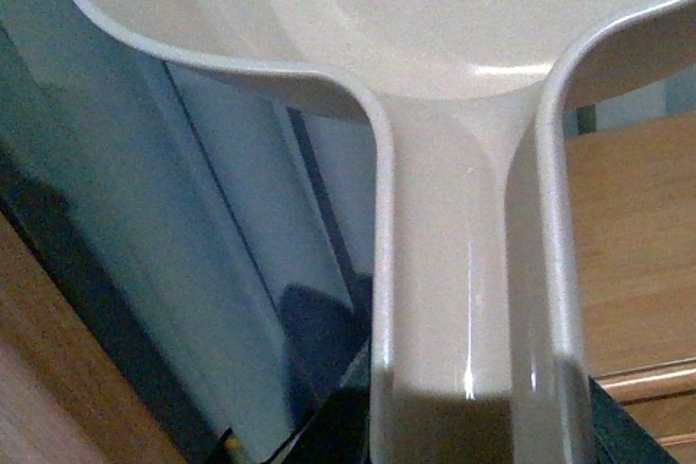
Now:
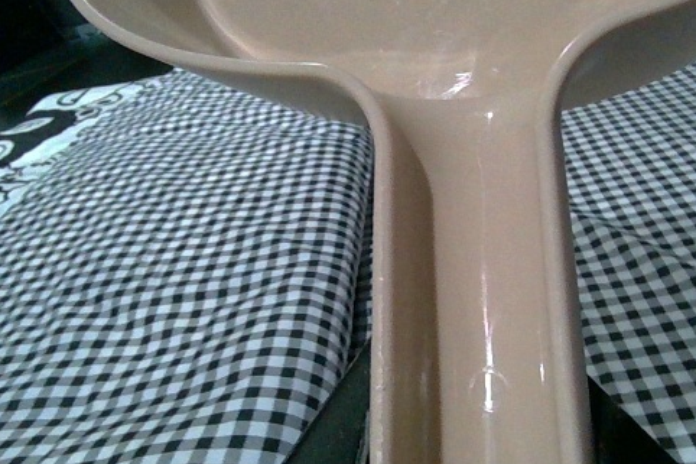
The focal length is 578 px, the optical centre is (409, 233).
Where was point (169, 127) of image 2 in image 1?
hidden
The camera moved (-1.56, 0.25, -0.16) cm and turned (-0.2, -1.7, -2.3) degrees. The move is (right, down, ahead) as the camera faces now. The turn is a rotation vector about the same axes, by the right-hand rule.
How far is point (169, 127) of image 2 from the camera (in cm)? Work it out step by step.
Match in image 1: hidden, so can't triangulate
Depth by eye ≈ 90.5 cm
